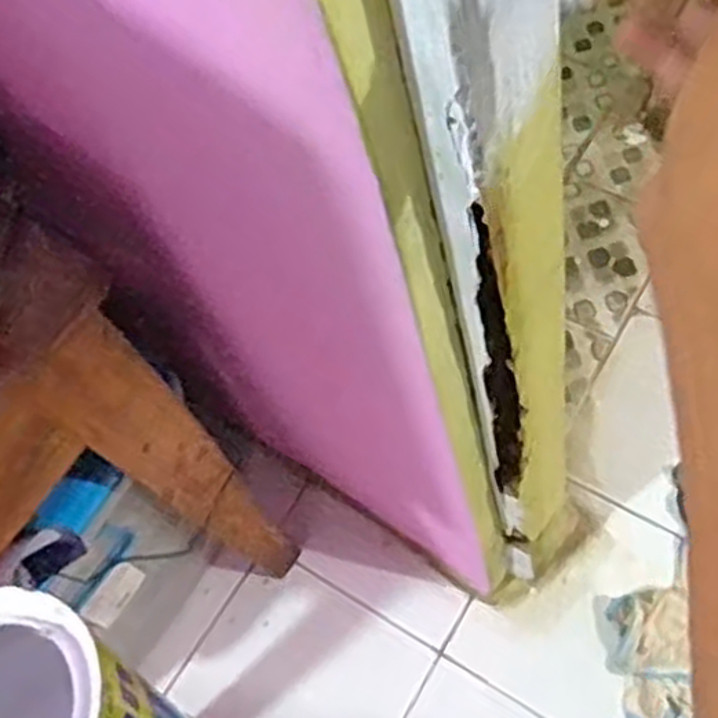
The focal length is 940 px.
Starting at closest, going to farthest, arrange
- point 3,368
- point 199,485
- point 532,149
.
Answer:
point 532,149 < point 3,368 < point 199,485

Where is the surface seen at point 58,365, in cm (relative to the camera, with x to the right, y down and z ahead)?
(-23.0, 0.4, 75.0)

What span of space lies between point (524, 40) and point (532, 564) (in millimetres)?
948

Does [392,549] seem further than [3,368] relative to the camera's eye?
Yes

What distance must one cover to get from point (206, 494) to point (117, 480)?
3.63 inches

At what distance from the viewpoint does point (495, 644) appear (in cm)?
127.9

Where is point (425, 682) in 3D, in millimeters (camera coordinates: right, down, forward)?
(90, 428, 1276)

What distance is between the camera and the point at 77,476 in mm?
984

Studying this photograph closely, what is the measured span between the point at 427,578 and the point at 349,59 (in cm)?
102.3

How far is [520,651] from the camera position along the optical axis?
1.269 m

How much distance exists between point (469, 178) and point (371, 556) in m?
0.948

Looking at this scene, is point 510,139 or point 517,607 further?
point 517,607

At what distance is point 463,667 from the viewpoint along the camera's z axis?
4.190 ft

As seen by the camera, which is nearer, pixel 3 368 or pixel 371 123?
pixel 371 123

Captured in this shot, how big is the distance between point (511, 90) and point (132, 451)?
56.4 cm

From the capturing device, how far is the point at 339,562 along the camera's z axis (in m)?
1.370

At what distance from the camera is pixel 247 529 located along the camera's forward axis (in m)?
1.383

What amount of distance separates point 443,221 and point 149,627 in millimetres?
1015

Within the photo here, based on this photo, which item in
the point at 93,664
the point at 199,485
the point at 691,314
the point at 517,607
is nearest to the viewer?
the point at 691,314

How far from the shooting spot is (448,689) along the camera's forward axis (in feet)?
4.164

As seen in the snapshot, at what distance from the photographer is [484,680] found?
1.268m

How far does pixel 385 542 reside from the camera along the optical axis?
135.4 centimetres

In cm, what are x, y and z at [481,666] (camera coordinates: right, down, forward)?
(16.5, 40.9, 127.5)
